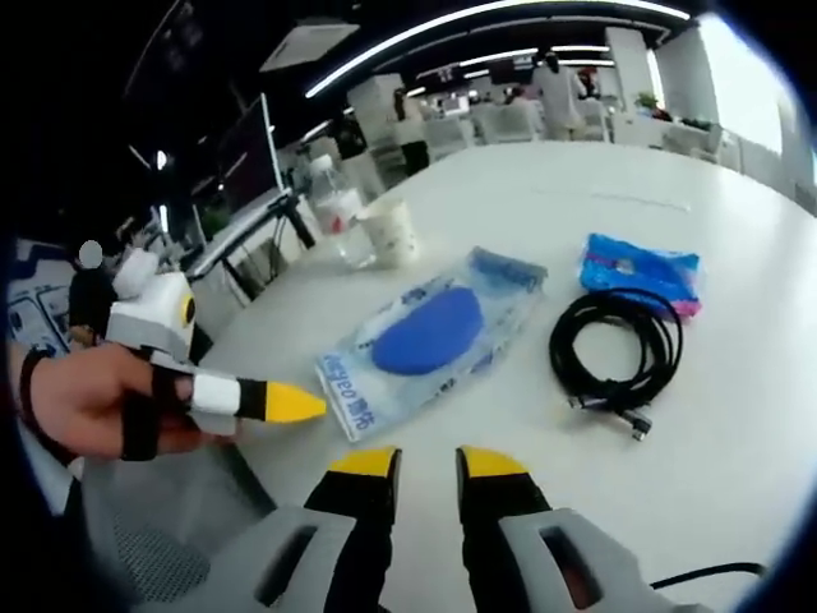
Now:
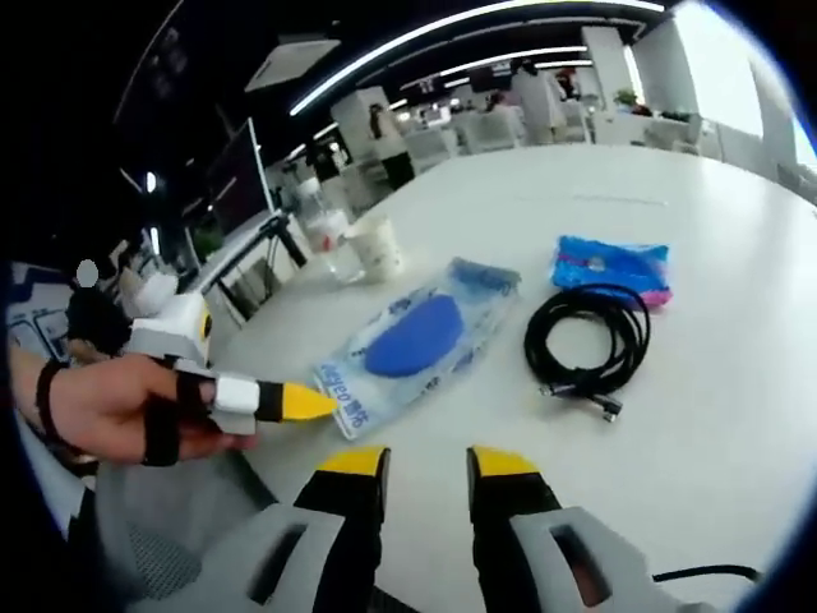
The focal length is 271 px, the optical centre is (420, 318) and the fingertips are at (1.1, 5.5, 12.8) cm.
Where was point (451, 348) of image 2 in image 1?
[469, 345]
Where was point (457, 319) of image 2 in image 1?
[477, 313]
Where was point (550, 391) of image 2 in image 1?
[580, 404]
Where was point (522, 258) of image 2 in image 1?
[547, 253]
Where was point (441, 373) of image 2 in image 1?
[457, 374]
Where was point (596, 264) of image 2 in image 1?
[625, 267]
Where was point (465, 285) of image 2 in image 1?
[485, 276]
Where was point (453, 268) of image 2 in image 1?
[473, 258]
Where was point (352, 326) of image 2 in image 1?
[361, 314]
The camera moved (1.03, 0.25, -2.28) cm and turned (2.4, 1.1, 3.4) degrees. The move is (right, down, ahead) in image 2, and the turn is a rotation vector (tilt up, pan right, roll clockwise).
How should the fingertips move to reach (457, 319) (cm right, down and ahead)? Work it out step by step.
In image 1: (477, 313)
Lens distortion: small
Without the rotation = (477, 313) rotated by (-2.4, -1.1, -3.4) degrees = (472, 321)
Shift in x = 472 - 457 = 15 px
Pixels from centre = 472 - 420 = 52 px
Depth = (focal length · move right - pixels from centre · move ahead) / shift = (271 · 1.03 - 52 · (-2.28)) / 15 = (279.13 - (-118.56)) / 15 = 397.69 / 15 = 26.5 cm
Right of the camera = (x - centre x) · depth / focal length = (457 - 420) · 26.5 / 271 = 3.6 cm
Down from the camera = (y - centre y) · depth / focal length = (319 - 318) · 26.5 / 271 = 0.1 cm
From the fingertips = (right, down, depth) - fingertips = (3.6, 0.1, 26.5) - (1.1, 5.5, 12.8) = (2.5, -5.4, 13.7) cm
Would closing now pinch that exact spot? no
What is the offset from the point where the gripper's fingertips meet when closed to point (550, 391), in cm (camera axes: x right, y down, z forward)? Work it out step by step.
In image 1: (580, 404)
Lens distortion: too large to triangulate
Depth ≈ 15.4 cm
Right of the camera ≈ 8.3 cm
Down from the camera ≈ 4.7 cm
From the fingertips = (right, down, depth) - fingertips = (8.3, 4.7, 15.4) - (1.1, 5.5, 12.8) = (7.2, -0.8, 2.6) cm
Would closing now pinch that exact spot? no
